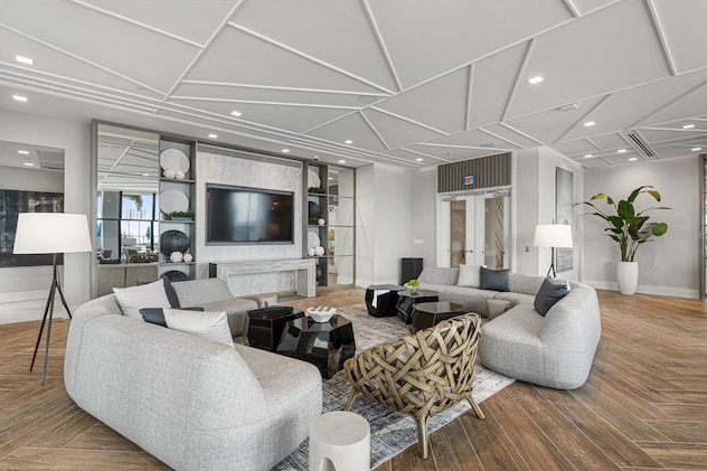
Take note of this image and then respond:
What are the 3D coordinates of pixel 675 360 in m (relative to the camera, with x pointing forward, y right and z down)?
(3.62, 3.26, 1.27)

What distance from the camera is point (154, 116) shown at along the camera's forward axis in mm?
4961

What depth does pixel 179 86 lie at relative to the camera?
3.94m

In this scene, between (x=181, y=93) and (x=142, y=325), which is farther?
(x=181, y=93)

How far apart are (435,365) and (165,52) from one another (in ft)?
11.2

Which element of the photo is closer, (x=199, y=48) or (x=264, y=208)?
(x=199, y=48)

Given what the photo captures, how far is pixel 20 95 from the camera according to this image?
4258mm

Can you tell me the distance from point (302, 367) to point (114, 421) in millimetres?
1132

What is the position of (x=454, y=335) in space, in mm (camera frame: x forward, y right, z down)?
(2085, 593, 583)

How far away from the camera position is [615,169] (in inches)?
320

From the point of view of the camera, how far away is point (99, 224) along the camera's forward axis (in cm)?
514

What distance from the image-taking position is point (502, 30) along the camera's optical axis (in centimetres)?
282

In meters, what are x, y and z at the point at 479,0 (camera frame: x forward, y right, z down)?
(2.45, 0.87, -1.62)

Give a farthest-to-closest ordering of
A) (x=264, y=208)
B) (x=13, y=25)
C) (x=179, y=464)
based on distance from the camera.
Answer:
1. (x=264, y=208)
2. (x=13, y=25)
3. (x=179, y=464)

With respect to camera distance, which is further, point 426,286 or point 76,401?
point 426,286

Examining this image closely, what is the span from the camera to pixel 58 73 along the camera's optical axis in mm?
3644

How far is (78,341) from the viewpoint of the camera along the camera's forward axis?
239cm

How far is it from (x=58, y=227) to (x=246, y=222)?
3.85 m

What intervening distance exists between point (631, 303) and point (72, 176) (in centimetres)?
954

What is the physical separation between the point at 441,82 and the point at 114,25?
2.97m

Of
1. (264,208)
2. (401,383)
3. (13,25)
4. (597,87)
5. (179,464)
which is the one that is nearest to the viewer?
(179,464)

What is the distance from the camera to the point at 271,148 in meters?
6.77

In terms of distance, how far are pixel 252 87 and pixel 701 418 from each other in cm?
482
